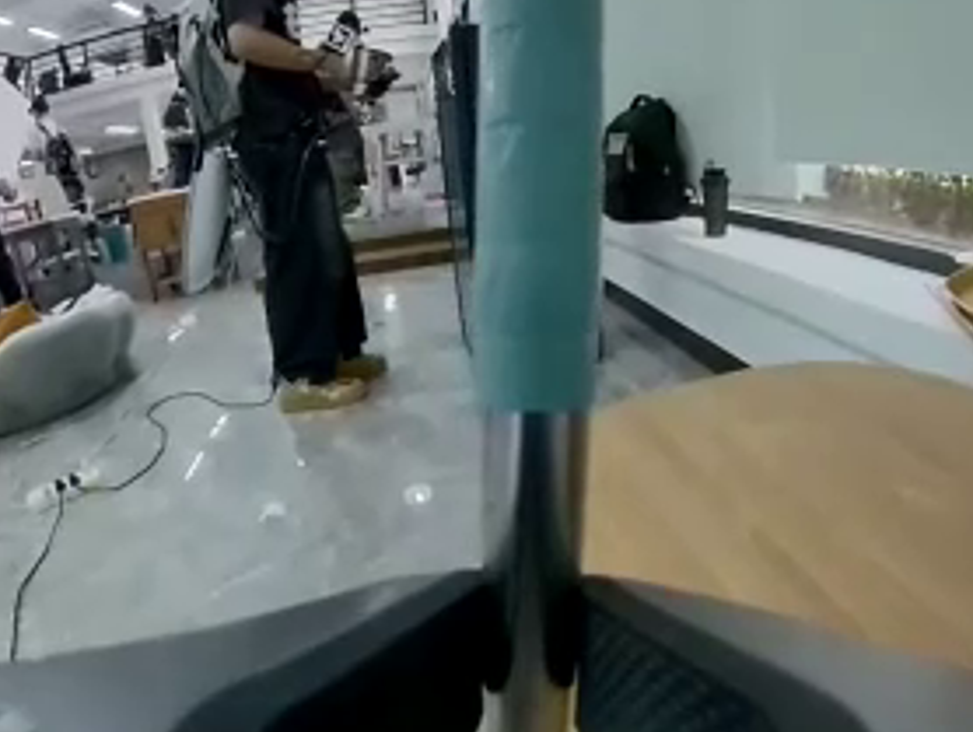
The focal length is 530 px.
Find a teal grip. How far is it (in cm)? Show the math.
Position in the image: (537, 243)
Opposite edges: (481, 82), (600, 82)
Size in the image = 600 - 481 = 119 px
True size ≈ 1.9 cm
Depth = focal length * true size / size in the image = 530 * 1.9 / 119 = 8.5 cm
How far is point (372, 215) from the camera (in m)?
4.070
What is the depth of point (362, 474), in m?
1.231
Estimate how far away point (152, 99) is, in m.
4.081
